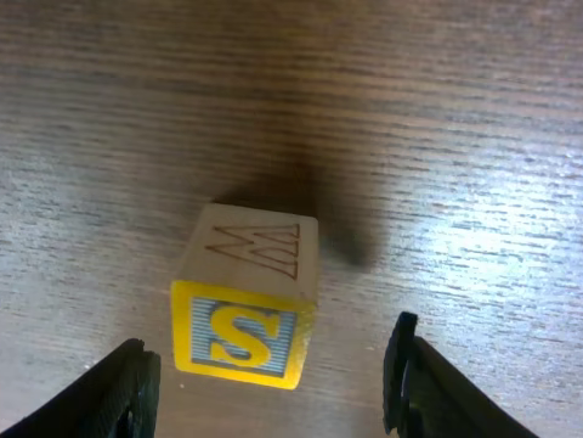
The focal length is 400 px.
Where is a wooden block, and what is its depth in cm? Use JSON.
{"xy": [247, 280], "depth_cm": 8.2}
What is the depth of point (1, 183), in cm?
11.1
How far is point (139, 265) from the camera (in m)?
0.121
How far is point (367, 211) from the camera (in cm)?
10.0
